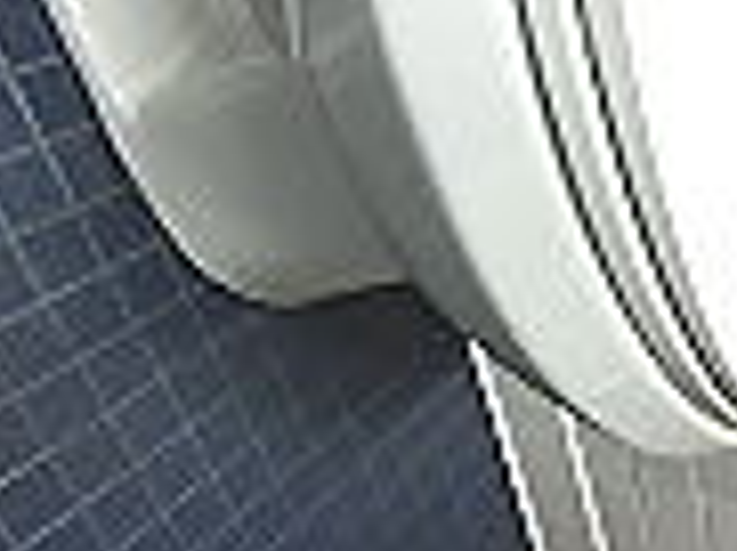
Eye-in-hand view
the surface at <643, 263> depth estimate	28.1 cm
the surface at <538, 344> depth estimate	33.3 cm
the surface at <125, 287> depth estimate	61.8 cm
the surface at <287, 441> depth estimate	72.4 cm
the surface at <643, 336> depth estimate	31.8 cm
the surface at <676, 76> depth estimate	26.6 cm
